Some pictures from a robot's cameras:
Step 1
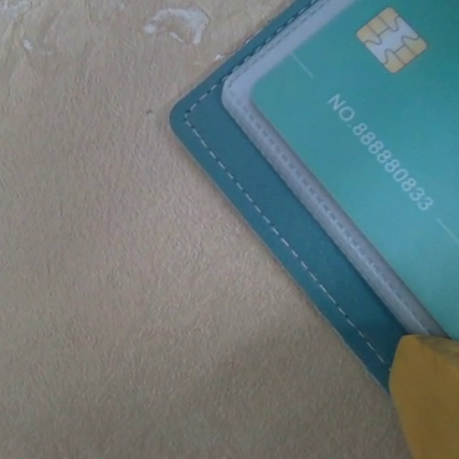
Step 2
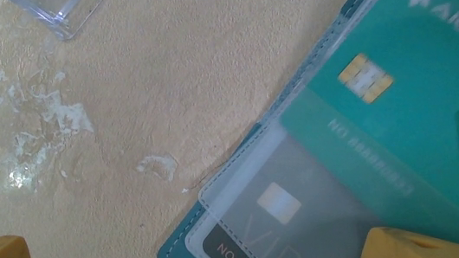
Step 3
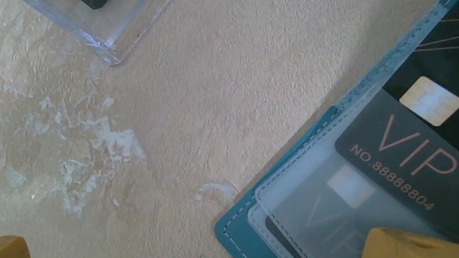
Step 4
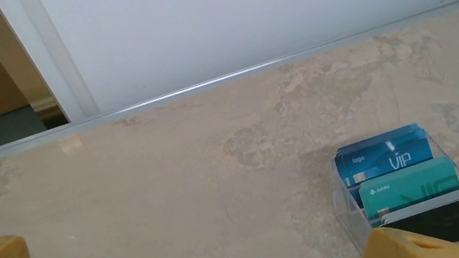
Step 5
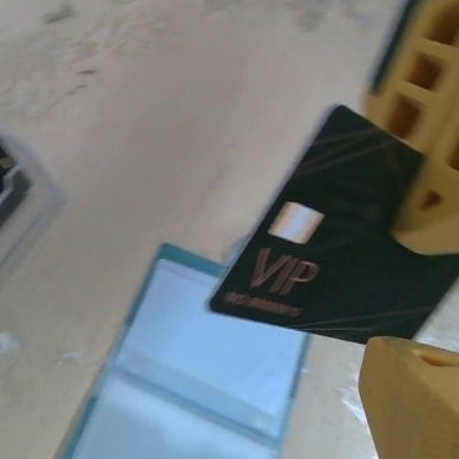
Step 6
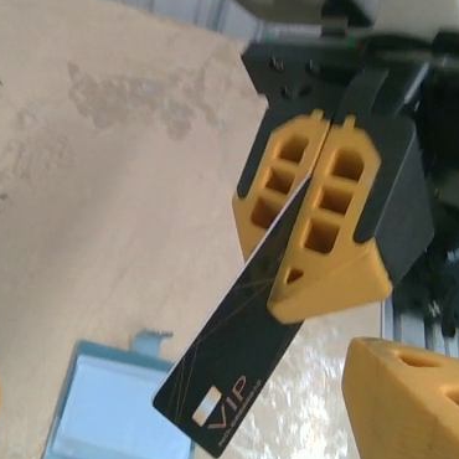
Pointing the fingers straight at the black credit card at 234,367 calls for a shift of 2 cm to the right and 5 cm down.
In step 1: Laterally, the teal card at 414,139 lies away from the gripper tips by 5 cm to the right.
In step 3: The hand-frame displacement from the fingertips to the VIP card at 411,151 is 6 cm to the right, 2 cm up and 1 cm forward.
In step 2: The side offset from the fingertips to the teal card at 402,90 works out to 6 cm to the right.
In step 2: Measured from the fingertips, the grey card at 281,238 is 3 cm away.
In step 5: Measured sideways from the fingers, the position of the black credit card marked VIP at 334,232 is 4 cm to the right.
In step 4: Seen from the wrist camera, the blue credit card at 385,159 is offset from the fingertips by 19 cm to the right.
